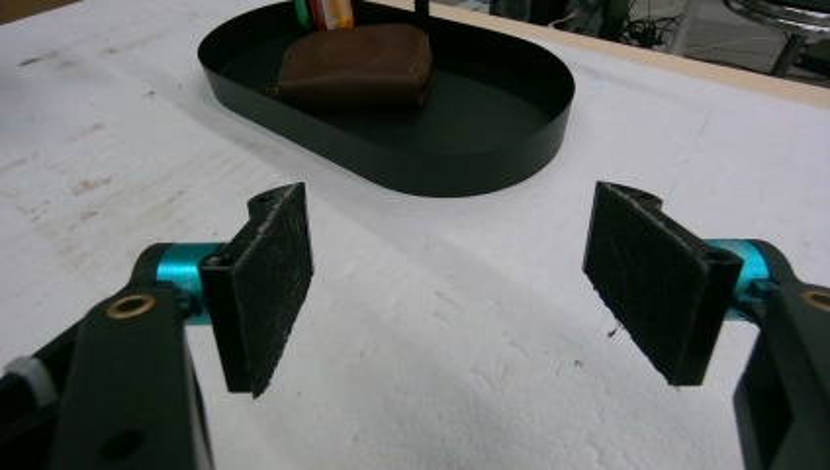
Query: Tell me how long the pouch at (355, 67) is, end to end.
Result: ~10.6 centimeters
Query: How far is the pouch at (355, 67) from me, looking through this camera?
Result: ~28.8 centimeters
